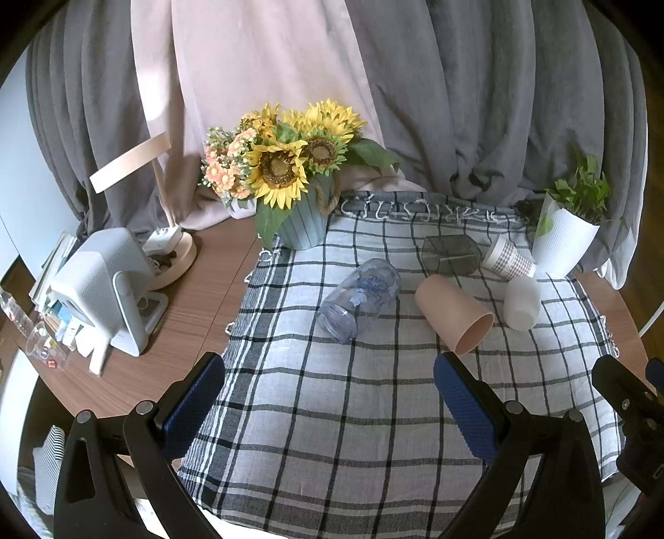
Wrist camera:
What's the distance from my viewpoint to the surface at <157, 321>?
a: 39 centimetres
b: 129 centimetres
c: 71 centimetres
a
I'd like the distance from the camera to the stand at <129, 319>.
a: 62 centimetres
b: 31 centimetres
b
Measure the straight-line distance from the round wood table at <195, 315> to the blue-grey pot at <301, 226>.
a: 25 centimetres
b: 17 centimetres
a
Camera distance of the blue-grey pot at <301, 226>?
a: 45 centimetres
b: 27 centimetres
a
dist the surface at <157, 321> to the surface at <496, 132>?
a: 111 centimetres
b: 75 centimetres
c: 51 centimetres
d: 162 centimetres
b
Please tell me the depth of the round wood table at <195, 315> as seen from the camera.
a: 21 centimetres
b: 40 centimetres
b
